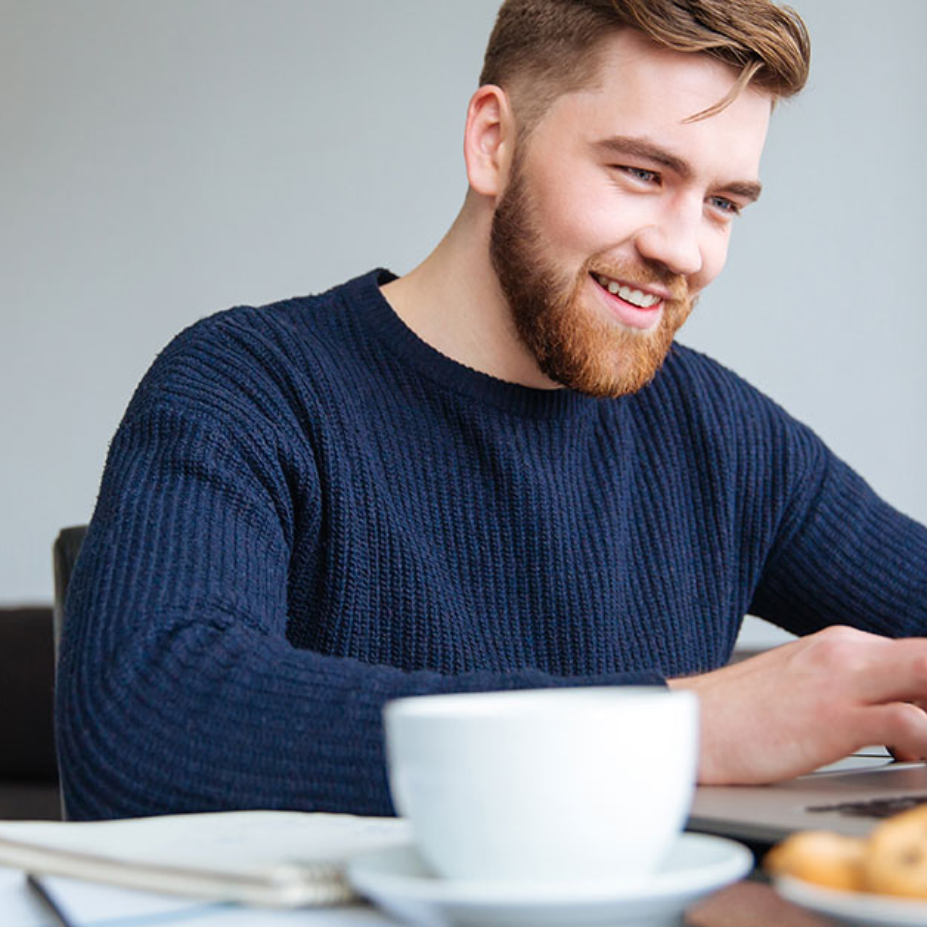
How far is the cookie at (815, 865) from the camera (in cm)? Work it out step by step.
Edges: (766, 858), (863, 881)
Physical span: about 2.8 cm
Span in pixels = sqrt((863 - 766)^2 + (881 - 858)^2) = 100 px
Focal length: about 1570 px
Distance from the camera = focal length * physical span / span in pixels = 1570 * 2.8 / 100 = 44.0 cm
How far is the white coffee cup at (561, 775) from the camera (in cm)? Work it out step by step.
Edges: (389, 785), (697, 771)
Physical span: about 9.2 cm
Span in pixels = sqrt((697 - 389)^2 + (785 - 771)^2) = 308 px
Distance from the camera = focal length * physical span / span in pixels = 1570 * 9.2 / 308 = 46.9 cm
